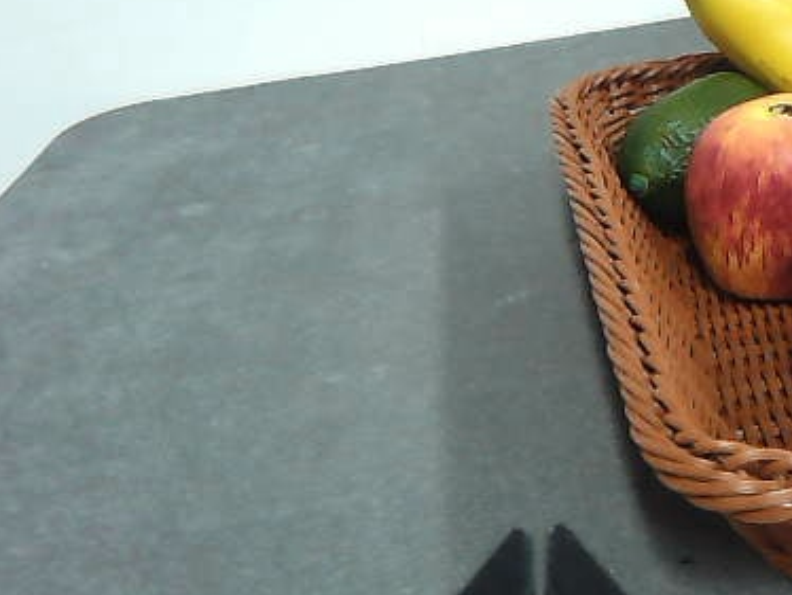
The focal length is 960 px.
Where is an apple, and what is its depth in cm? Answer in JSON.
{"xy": [786, 166], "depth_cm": 31.8}
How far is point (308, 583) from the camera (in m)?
0.285
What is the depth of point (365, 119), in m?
0.618
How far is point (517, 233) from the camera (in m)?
0.455
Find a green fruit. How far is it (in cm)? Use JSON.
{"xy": [663, 132], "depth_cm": 38.3}
